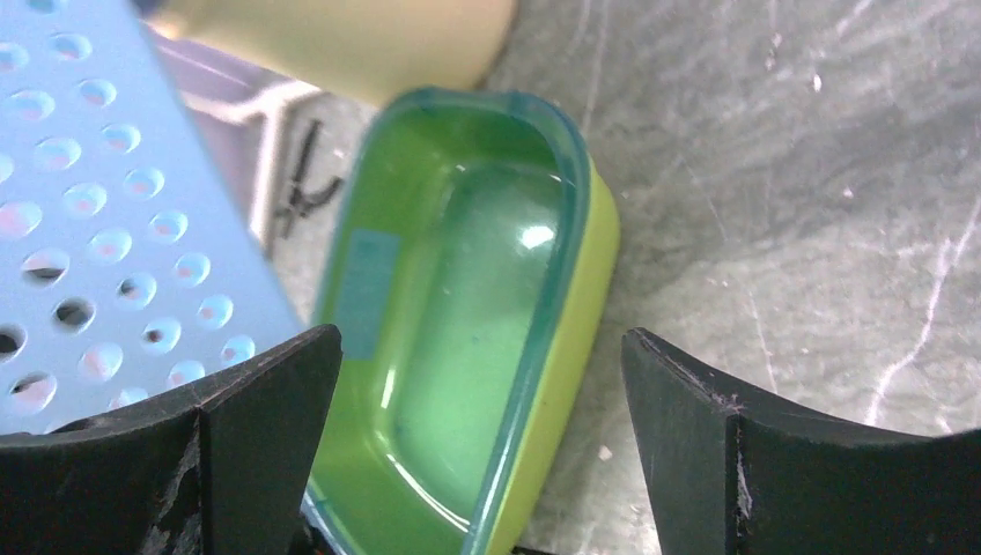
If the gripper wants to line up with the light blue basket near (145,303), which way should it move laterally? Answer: Left
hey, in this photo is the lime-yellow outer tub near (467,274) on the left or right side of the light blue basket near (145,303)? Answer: Right
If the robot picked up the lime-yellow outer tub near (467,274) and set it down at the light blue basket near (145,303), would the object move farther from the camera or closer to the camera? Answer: Closer
